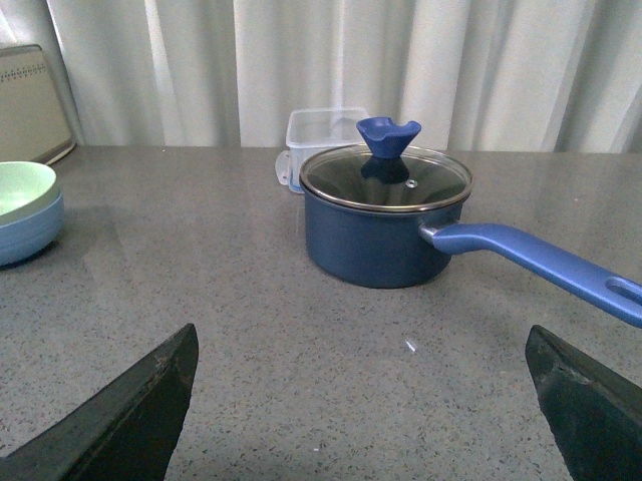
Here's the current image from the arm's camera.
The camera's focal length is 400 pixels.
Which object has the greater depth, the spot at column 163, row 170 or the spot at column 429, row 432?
The spot at column 163, row 170.
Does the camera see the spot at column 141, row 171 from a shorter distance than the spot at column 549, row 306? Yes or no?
No.
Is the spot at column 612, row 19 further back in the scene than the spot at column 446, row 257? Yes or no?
Yes.
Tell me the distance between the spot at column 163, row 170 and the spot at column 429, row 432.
About 576mm.
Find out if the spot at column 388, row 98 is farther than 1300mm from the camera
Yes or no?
No.
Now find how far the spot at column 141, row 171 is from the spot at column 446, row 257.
About 515mm.
